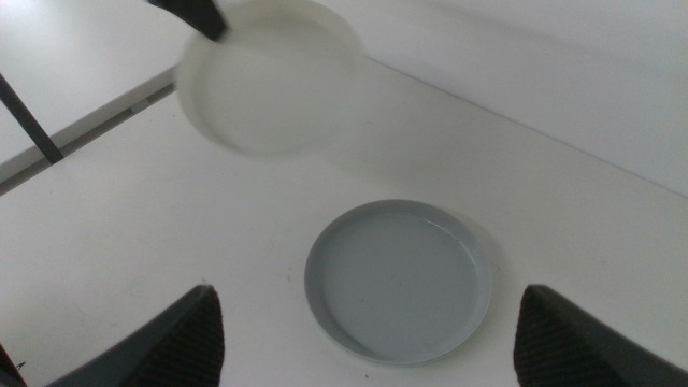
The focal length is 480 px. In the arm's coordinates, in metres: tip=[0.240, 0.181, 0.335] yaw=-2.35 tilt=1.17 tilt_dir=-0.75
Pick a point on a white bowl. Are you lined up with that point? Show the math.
White bowl: pixel (269, 74)
Going straight down, the gripper lands: below the picture
Error right in the picture ~ -0.092 m
Error up in the picture ~ 0.375 m
Picture right, in the arm's axes = (cos(yaw), sin(yaw)) = (cos(-2.35), sin(-2.35)) = (-0.703, -0.711)
Picture up, in the arm's axes = (-sin(yaw), cos(yaw)) = (0.711, -0.703)
Move = error right * picture right + error up * picture up = -0.092 * (-0.703, -0.711) + 0.375 * (0.711, -0.703) = (0.331, -0.198) m
Target = tip + move = (0.240, 0.181) + (0.331, -0.198) = (0.571, -0.017) m
Length of the move = sqrt(0.331**2 + (-0.198)**2) = 0.386 m
Lined up (within 0.02 m)? 0.386 >= 0.02, so no
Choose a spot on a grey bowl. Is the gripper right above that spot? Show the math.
Grey bowl: pixel (398, 282)
Going straight down, the gripper lands: below the picture
Error right in the picture ~ 0.025 m
Error up in the picture ~ 0.232 m
Picture right, in the arm's axes = (cos(yaw), sin(yaw)) = (cos(-2.35), sin(-2.35)) = (-0.703, -0.711)
Picture up, in the arm's axes = (-sin(yaw), cos(yaw)) = (0.711, -0.703)
Move = error right * picture right + error up * picture up = 0.025 * (-0.703, -0.711) + 0.232 * (0.711, -0.703) = (0.147, -0.181) m
Target = tip + move = (0.240, 0.181) + (0.147, -0.181) = (0.387, 0.000) m
Length of the move = sqrt(0.147**2 + (-0.181)**2) = 0.233 m
Lined up (within 0.02 m)? 0.233 >= 0.02, so no
